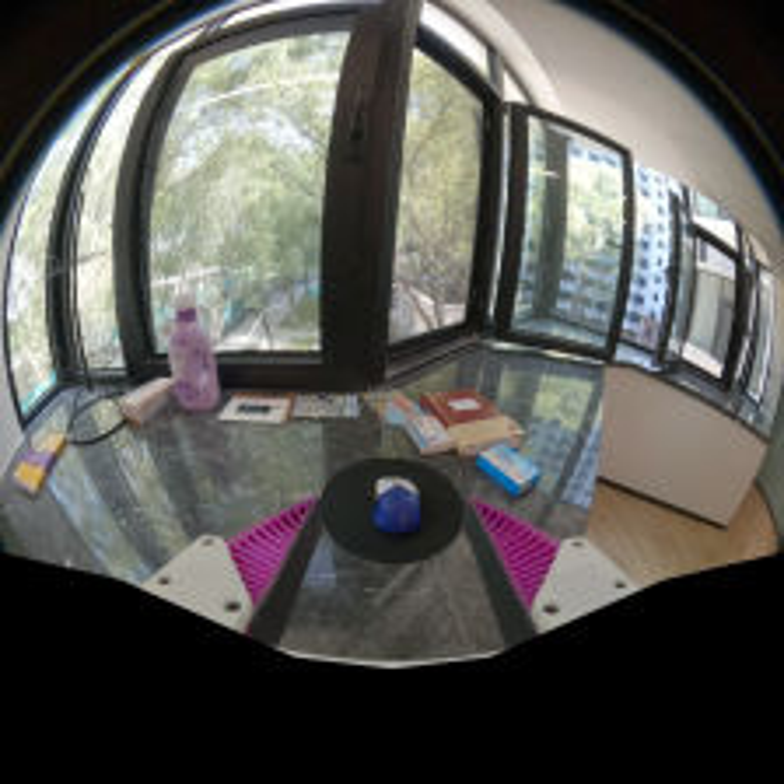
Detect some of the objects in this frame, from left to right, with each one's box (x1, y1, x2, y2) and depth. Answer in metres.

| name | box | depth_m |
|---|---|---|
| beige box | [119, 378, 175, 424] | 0.527 |
| purple plastic bottle | [168, 294, 220, 410] | 0.557 |
| white card | [217, 396, 290, 424] | 0.651 |
| black round mat | [322, 458, 462, 564] | 0.453 |
| blue and white ball | [374, 476, 420, 536] | 0.383 |
| brown book | [420, 388, 504, 427] | 0.670 |
| brown book | [448, 416, 525, 458] | 0.574 |
| blue box | [476, 444, 542, 497] | 0.499 |

